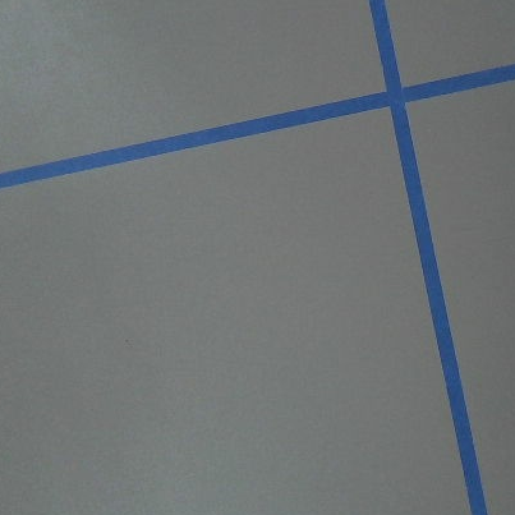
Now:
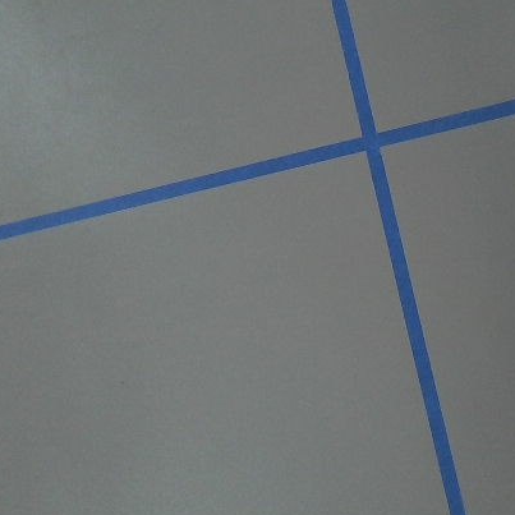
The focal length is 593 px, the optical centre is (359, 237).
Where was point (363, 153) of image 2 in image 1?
[387, 109]
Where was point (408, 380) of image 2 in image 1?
[426, 347]
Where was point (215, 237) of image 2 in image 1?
[228, 192]
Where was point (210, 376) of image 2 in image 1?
[219, 338]
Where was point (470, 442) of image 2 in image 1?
[490, 414]
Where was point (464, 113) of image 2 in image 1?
[495, 69]
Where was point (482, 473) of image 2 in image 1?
[501, 446]
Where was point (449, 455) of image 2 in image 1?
[467, 426]
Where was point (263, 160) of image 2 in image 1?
[281, 113]
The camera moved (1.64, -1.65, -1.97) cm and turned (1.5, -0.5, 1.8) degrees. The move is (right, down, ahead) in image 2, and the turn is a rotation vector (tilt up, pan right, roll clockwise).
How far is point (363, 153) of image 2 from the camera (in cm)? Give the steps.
In image 1: (387, 109)
Lens distortion: small
With the camera's turn undone = (387, 109) rotated by (-1.5, 0.5, -1.8) degrees = (388, 124)
Shift in y = 124 - 153 = -29 px
Pixels from centre = 124 - 237 = -113 px
Depth = (focal length × move down - pixels from centre × move ahead) / shift = (593 × (-1.65) - (-113) × (-1.97)) / (-29) = (-978.45 - 222.61) / (-29) = -1201.06 / (-29) = 41.4 cm
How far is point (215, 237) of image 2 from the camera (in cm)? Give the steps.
In image 1: (228, 192)
Lens distortion: small
With the camera's turn undone = (228, 192) rotated by (-1.5, 0.5, -1.8) degrees = (233, 212)
Shift in y = 212 - 237 = -25 px
Pixels from centre = 212 - 237 = -25 px
Depth = (focal length × move down - pixels from centre × move ahead) / shift = (593 × (-1.65) - (-25) × (-1.97)) / (-25) = (-978.45 - 49.25) / (-25) = -1027.7 / (-25) = 41.1 cm
